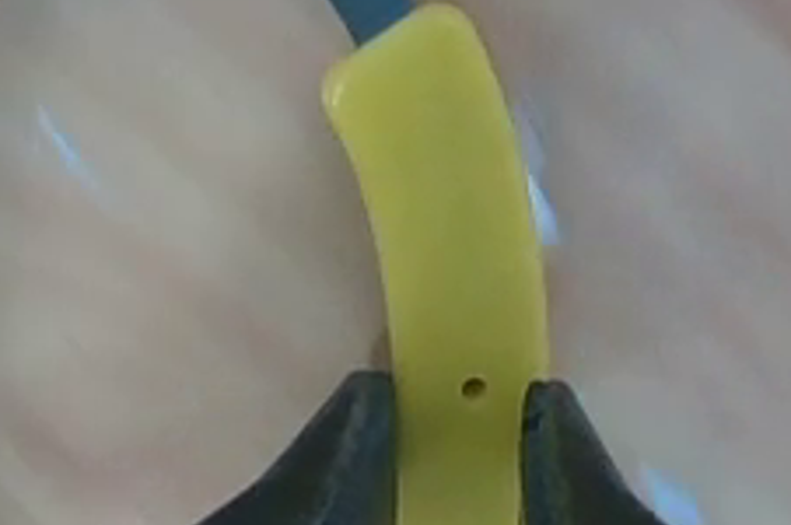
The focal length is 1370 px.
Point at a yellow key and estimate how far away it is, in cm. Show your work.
Position in the image: (414, 103)
Endpoints: (393, 365), (546, 348)
Size in pixels = sqrt((546 - 393)**2 + (365 - 348)**2) = 154 px
Physical size ~ 1.7 cm
Depth = focal length * physical size / size in pixels = 1370 * 1.7 / 154 = 15.1 cm
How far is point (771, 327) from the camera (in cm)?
15.6
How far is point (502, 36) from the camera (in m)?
0.14
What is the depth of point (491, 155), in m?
0.14
